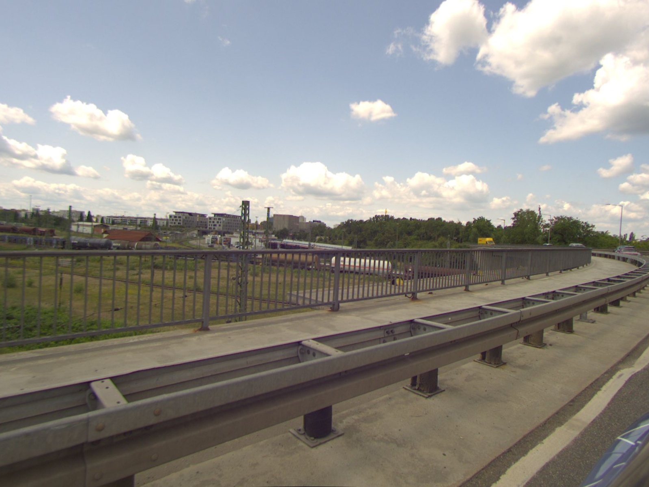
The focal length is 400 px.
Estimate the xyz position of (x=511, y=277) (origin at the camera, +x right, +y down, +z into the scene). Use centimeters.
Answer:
(553, 98, 1219)

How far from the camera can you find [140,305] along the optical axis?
148 ft

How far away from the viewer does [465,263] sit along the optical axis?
32.3 ft

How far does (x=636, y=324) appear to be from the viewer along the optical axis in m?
7.38

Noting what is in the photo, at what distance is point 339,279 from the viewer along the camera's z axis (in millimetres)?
6670

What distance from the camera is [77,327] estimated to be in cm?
3090

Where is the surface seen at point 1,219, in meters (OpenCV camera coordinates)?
(-10.47, -0.75, 12.61)

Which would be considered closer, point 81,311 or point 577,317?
point 577,317

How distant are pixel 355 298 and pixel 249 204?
66.3ft

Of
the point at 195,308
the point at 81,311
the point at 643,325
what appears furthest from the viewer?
the point at 195,308

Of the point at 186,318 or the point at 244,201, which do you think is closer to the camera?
the point at 244,201

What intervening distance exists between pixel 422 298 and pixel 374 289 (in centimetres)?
119

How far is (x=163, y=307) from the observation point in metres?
44.9

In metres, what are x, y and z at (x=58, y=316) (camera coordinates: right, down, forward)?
(-22.86, 6.01, 33.70)

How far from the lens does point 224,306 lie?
154 ft

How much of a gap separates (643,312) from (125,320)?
34.1 meters

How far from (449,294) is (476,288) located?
1683 mm

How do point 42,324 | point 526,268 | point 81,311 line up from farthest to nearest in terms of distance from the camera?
point 81,311
point 42,324
point 526,268

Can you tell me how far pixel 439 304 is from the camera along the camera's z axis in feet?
25.4

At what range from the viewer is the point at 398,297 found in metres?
8.26

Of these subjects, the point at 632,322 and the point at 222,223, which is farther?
the point at 222,223

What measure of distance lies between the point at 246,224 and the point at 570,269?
17.8m

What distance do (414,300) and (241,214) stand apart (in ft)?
63.9
